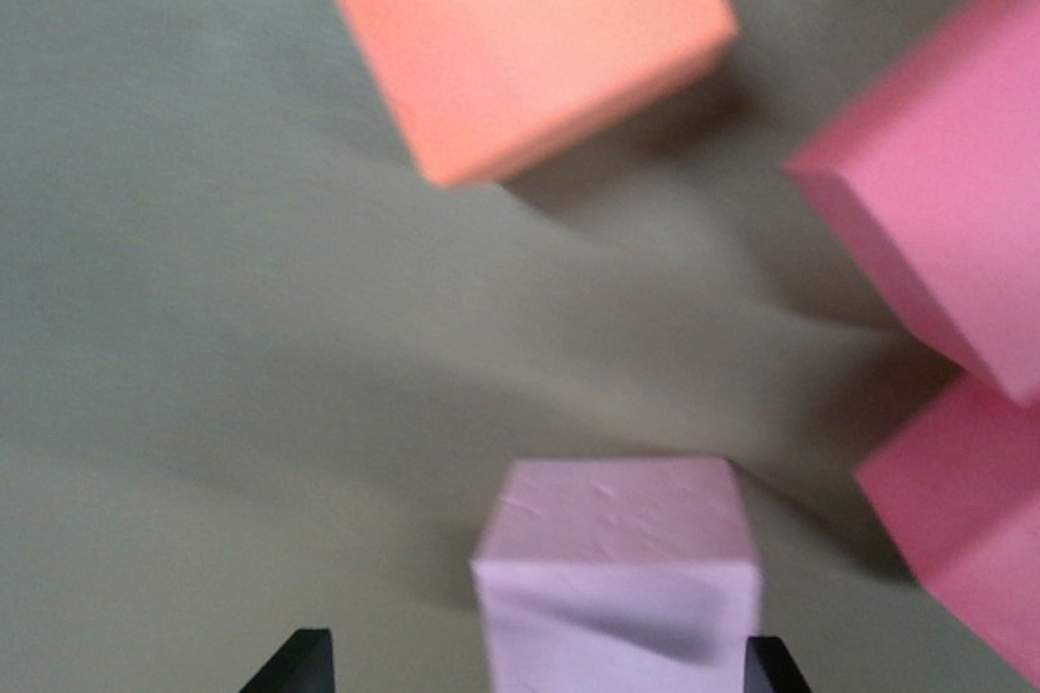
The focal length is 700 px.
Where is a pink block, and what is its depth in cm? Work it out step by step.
Position in the image: (618, 616)
Edge pixels: (482, 616), (761, 616)
Size in the image = 761 − 482 = 279 px
True size ≈ 6.4 cm
Distance from the camera = focal length × true size / size in the image = 700 × 6.4 / 279 = 16.1 cm
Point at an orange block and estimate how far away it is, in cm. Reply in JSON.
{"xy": [533, 56], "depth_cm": 12.5}
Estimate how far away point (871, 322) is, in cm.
19.3
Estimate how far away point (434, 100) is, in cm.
12.9
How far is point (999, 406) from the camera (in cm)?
17.3
